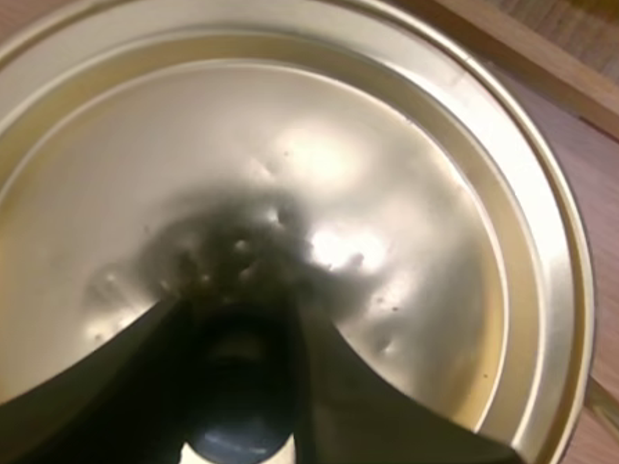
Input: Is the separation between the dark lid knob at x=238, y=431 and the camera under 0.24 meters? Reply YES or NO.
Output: YES
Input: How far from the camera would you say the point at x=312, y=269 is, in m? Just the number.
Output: 0.141
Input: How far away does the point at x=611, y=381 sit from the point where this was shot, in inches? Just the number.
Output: 8.7
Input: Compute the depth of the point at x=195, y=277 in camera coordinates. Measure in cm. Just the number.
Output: 14.0
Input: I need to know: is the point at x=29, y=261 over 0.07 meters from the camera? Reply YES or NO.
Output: YES
